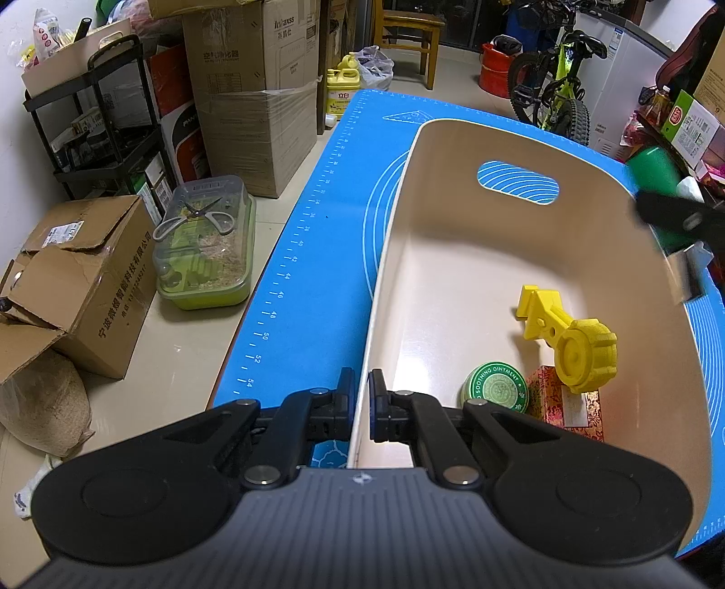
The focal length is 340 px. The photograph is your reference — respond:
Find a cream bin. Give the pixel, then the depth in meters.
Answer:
(452,253), 0.312 meters

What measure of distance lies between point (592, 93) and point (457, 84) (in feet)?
3.201

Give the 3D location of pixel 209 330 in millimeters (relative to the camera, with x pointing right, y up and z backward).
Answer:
(-368, -77, -737)

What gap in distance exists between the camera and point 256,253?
88.6 cm

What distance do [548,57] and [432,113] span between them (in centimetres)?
104.2

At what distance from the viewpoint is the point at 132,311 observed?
26.32 inches

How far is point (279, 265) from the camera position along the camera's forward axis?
0.294 m

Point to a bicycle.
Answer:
[557,80]

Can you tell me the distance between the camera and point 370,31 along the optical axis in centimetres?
145.3

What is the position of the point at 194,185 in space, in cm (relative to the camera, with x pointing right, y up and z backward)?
(-45.0, 29.4, -78.0)

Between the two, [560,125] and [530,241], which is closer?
[530,241]

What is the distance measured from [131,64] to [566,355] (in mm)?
1002

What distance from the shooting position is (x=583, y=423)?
184 millimetres

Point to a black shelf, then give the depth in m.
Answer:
[104,113], 0.496 m

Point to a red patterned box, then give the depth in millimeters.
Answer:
[570,407], 190 millimeters

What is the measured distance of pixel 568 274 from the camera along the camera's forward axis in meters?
0.299

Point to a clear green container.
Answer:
[203,244]

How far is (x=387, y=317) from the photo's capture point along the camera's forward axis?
0.840 feet

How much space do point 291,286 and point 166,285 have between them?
57.9 centimetres

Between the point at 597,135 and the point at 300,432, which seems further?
the point at 597,135

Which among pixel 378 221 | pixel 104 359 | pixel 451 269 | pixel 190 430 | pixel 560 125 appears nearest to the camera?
pixel 190 430

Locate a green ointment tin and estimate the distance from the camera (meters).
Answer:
(495, 388), 0.215 meters

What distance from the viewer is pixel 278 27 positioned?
615 millimetres
